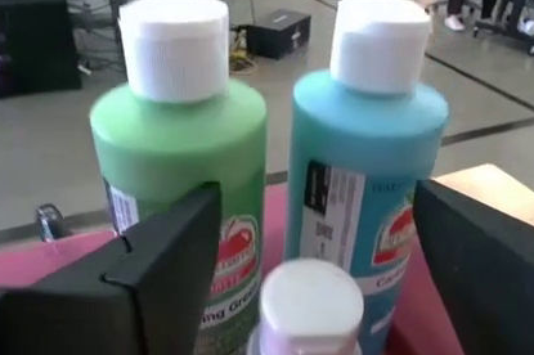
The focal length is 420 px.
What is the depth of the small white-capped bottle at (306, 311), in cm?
10.7
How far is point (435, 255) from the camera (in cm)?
9.4
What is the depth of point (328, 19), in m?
3.758
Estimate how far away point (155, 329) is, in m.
0.065
